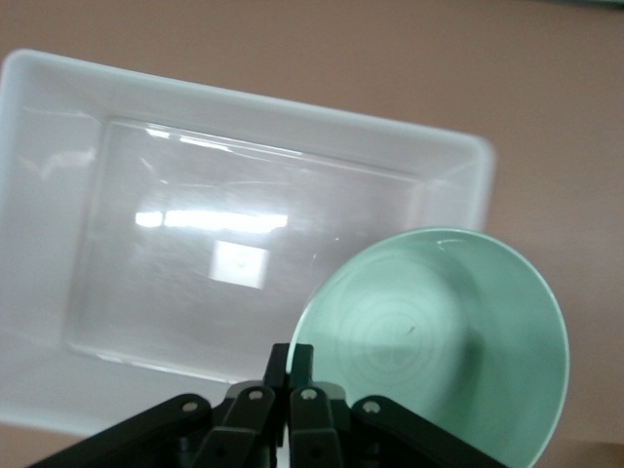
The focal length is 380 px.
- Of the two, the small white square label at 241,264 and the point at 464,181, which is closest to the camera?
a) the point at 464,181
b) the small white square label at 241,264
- a) the point at 464,181
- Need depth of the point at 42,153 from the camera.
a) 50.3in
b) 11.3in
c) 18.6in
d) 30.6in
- b) 11.3in
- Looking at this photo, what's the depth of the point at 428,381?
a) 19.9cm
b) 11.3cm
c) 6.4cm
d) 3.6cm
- a) 19.9cm
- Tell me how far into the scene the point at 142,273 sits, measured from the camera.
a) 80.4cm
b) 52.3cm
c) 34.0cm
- c) 34.0cm
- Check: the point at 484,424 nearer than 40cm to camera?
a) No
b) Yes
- b) Yes
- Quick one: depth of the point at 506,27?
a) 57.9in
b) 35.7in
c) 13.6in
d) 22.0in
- c) 13.6in
